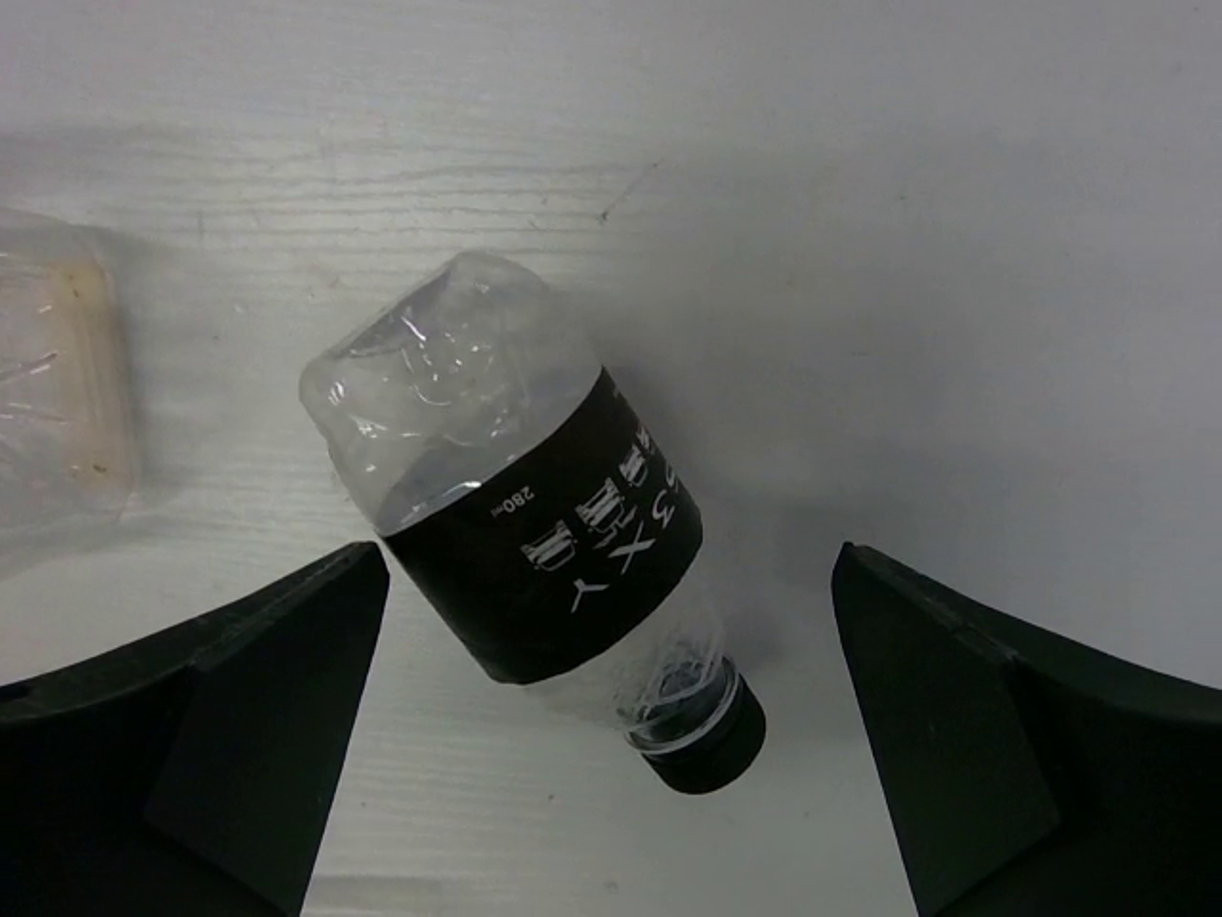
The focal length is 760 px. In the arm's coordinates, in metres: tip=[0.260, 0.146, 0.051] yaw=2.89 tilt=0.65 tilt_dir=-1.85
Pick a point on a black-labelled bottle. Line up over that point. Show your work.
Black-labelled bottle: at (547, 543)
Spot straight below the gripper: (604, 560)
Gap right in the image ≈ -0.011 m
Gap up in the image ≈ 0.006 m
Image right, in the arm's axes = (cos(yaw), sin(yaw)) = (cos(2.89), sin(2.89)) = (-0.969, 0.249)
Image up, in the arm's axes = (-sin(yaw), cos(yaw)) = (-0.249, -0.969)
Move = gap right × image right + gap up × image up = -0.011 × (-0.969, 0.249) + 0.006 × (-0.249, -0.969) = (0.009, -0.009) m
Goal = tip + move = (0.260, 0.146) + (0.009, -0.009) = (0.269, 0.137) m
Distance to move = √(0.009² + (-0.009)²) = 0.013 m
Lined up already (within 0.02 m)? 0.013 < 0.02, so yes
